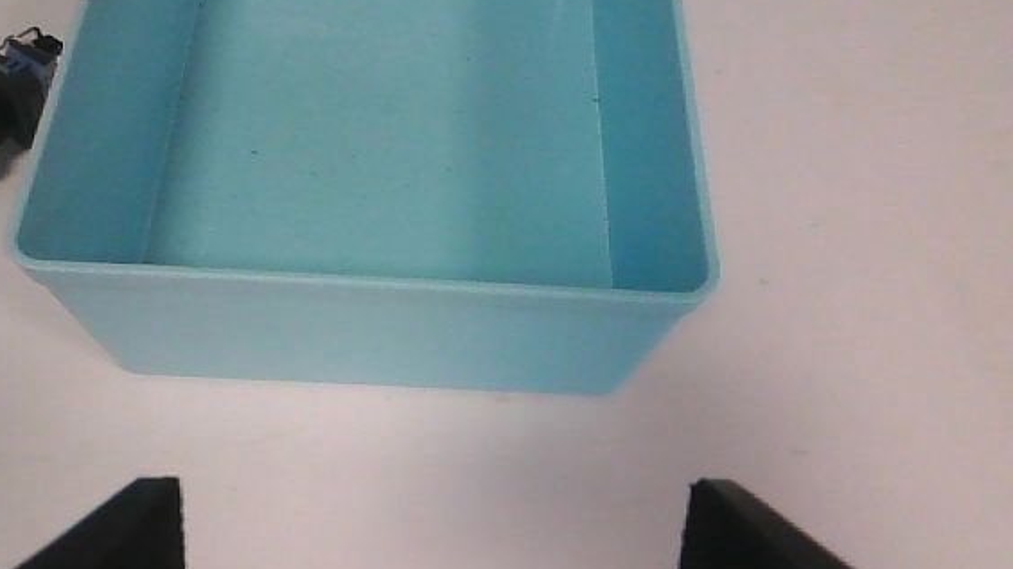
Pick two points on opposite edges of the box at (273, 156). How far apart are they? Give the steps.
Actual size: about 23.5 cm
Edge pixels: (36, 156), (699, 156)
Apparent size = 699 - 36 = 663 px
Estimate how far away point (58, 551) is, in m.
0.091
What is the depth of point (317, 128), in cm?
44.5
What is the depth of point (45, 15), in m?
0.474
